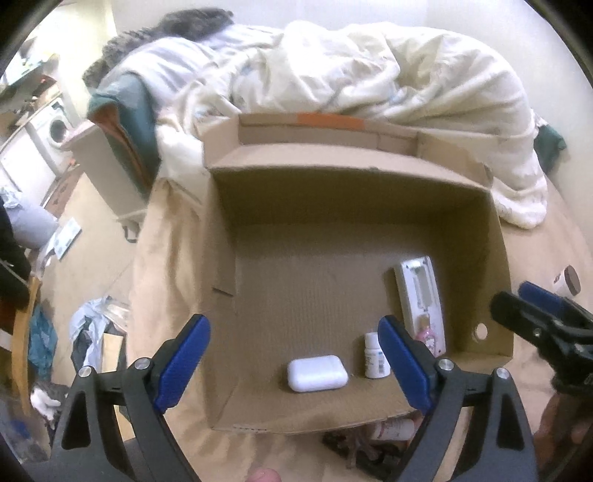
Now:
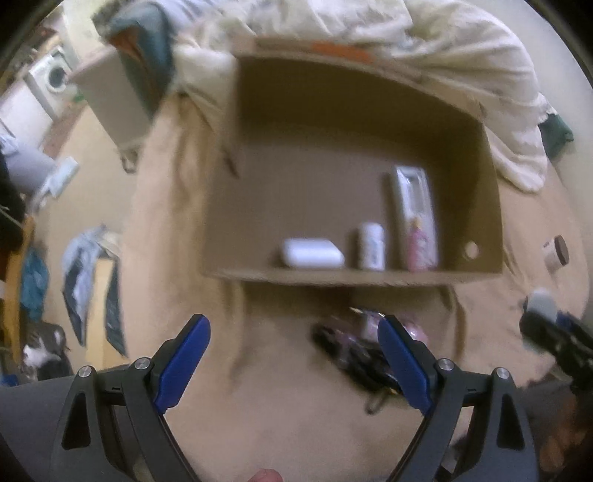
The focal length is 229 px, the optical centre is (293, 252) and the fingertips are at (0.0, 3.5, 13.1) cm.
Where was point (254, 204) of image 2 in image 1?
[254, 324]
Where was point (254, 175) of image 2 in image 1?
[251, 291]
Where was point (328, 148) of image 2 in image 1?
[326, 251]
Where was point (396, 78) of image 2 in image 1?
[393, 165]
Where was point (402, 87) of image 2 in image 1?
[402, 176]
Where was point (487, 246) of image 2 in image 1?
[497, 326]
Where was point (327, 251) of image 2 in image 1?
[332, 369]
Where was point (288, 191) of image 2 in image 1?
[288, 307]
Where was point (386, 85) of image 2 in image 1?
[384, 180]
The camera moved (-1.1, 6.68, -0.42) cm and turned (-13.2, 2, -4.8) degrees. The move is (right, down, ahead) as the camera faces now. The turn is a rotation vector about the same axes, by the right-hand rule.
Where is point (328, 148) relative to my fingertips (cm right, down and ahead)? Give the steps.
In image 1: (326, 251)
Lens distortion: too large to triangulate
Estimated depth ≈ 24.9 cm
Right of the camera ≈ 4.1 cm
Down from the camera ≈ -12.2 cm
Offset = (right, down, depth) - fingertips = (4.1, -12.2, 24.9) - (0.0, 3.5, 13.1) = (4.1, -15.7, 11.8) cm
Between the fingers? no
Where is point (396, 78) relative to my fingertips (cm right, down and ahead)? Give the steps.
In image 1: (393, 165)
Lens distortion: too large to triangulate
Estimated depth ≈ 15.3 cm
Right of the camera ≈ 9.7 cm
Down from the camera ≈ -16.5 cm
Offset = (right, down, depth) - fingertips = (9.7, -16.5, 15.3) - (0.0, 3.5, 13.1) = (9.7, -20.0, 2.2) cm
Between the fingers? no
